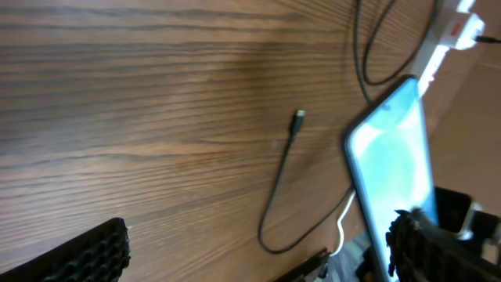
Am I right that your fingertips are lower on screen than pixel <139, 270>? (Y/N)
N
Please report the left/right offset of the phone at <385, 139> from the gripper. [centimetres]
8.1 centimetres right
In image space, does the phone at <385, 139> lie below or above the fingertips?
above
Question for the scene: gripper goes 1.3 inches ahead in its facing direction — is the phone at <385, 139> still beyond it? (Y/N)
Y
